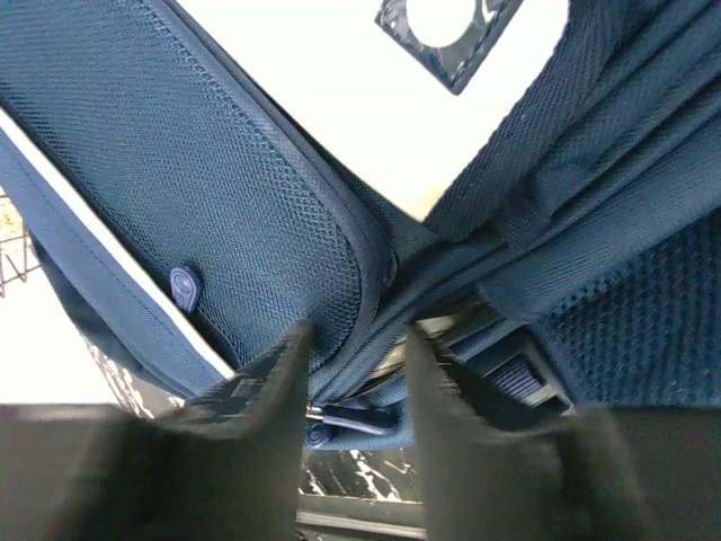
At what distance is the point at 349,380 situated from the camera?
158mm

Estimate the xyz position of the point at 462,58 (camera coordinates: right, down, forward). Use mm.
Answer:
(18, -41, 82)

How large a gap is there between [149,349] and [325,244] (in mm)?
136

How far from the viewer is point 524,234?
10.1 centimetres

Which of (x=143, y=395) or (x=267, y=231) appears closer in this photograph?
(x=267, y=231)

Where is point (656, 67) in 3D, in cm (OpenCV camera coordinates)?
(5.1, -3.6, 7.6)

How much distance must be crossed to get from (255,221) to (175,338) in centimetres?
8.8

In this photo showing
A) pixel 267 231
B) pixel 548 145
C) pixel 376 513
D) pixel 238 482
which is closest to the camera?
pixel 238 482

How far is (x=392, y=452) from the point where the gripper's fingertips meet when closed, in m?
0.181

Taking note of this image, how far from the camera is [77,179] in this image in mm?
172

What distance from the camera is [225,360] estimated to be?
0.176 meters

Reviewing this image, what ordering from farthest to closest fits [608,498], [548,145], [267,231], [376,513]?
1. [376,513]
2. [267,231]
3. [548,145]
4. [608,498]

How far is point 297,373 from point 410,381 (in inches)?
1.46

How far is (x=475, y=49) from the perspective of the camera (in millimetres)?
80

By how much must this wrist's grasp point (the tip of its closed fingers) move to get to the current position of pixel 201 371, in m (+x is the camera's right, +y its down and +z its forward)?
(-0.068, 0.021, 0.037)

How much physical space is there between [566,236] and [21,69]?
0.189 metres

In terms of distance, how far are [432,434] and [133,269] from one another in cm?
14.2

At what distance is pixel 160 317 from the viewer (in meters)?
0.184

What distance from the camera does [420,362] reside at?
0.370 feet

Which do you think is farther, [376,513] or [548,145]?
[376,513]

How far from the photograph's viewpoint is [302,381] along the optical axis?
0.118m

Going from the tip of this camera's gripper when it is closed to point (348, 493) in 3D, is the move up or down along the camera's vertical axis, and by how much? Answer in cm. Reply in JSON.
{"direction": "down", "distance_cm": 15.7}

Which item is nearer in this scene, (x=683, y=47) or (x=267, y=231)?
(x=683, y=47)

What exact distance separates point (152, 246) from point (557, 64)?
14.7cm

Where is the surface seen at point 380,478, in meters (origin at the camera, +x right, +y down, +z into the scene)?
(0.011, 0.148, 0.320)

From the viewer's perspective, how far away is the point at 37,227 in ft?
0.696

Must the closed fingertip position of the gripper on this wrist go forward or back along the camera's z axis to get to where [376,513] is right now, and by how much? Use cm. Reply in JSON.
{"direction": "forward", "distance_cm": 19.2}
